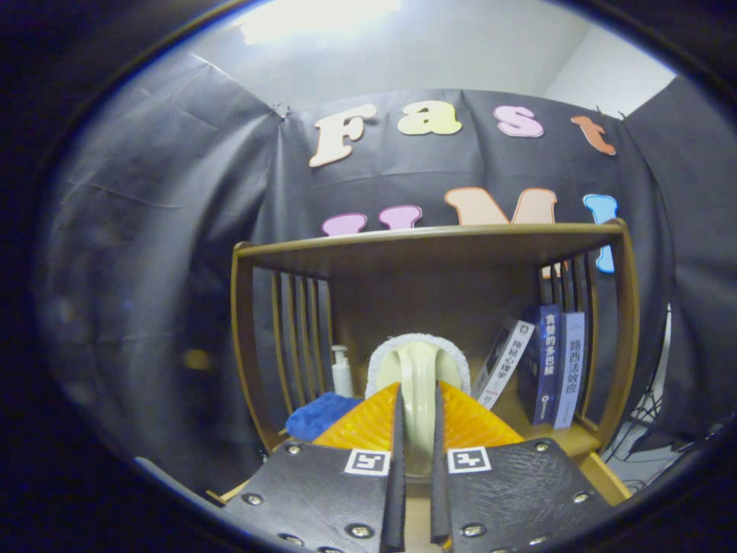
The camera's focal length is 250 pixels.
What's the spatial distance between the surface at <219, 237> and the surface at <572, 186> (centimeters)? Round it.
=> Around 116 centimeters.
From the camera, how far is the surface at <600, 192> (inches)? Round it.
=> Around 21 inches.
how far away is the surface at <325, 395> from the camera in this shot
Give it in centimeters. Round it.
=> Around 47 centimeters.
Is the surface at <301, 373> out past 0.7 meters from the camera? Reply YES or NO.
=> NO.
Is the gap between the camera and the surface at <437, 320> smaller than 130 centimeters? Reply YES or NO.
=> YES.
